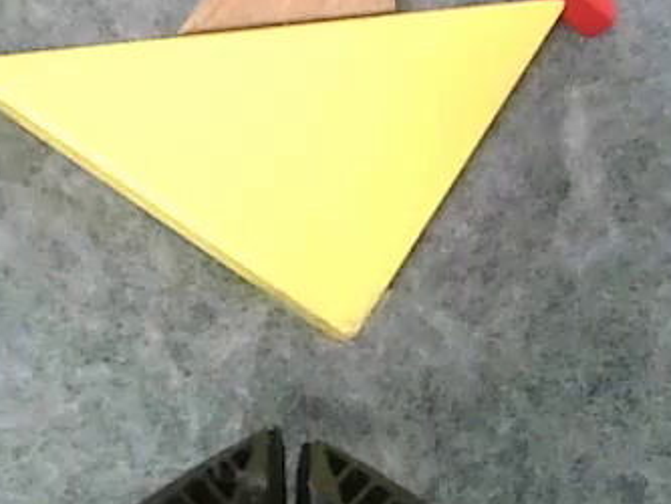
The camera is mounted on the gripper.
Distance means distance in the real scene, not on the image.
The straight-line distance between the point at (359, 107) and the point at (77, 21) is 1.8 inches.
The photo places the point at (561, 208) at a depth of 6.1 inches.
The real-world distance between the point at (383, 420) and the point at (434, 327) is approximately 0.7 inches.
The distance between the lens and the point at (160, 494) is 4.3 inches.
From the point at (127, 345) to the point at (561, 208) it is 3.0 inches.
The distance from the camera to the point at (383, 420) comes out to 5.6 inches.
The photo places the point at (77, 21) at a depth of 5.7 inches.
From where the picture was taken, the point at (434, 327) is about 5.7 inches away.
